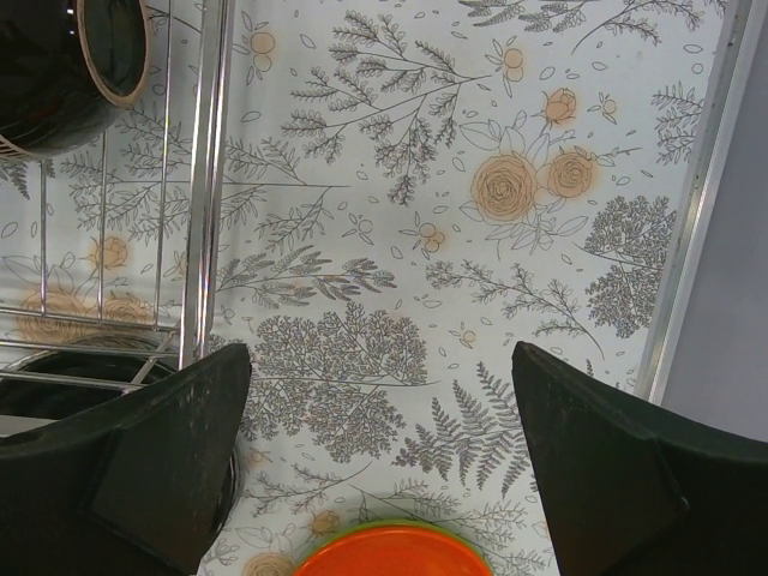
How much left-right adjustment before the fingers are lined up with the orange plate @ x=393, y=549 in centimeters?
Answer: Right: 0.7 centimeters.
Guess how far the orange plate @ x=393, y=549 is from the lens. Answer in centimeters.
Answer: About 31.0 centimeters.
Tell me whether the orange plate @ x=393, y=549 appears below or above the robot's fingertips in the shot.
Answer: Below.
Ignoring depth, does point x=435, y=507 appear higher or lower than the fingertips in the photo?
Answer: Lower.
